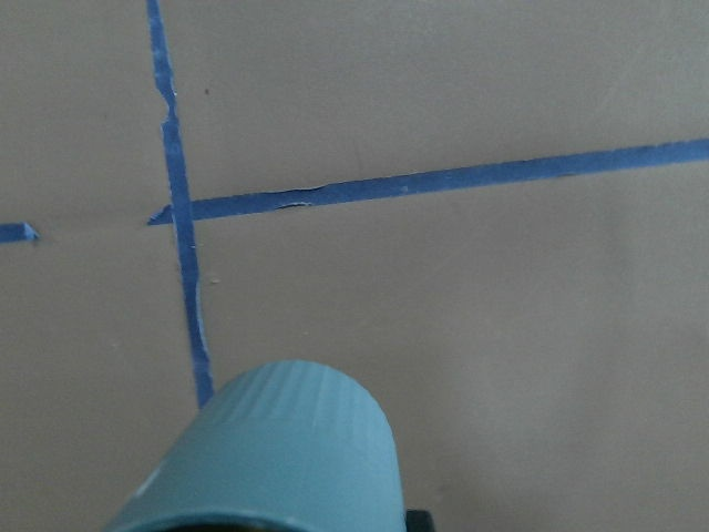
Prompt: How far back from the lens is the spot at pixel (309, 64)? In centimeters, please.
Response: 25.1 centimeters or so.

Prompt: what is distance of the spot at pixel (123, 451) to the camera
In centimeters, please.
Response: 27.2 centimeters or so.

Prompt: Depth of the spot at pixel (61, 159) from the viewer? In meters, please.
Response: Somewhere near 0.264 meters.

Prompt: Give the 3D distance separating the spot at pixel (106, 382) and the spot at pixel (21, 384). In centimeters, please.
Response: approx 4.8 centimeters

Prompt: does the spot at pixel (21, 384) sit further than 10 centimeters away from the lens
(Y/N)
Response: Y

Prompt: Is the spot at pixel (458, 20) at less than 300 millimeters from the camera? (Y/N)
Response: Y

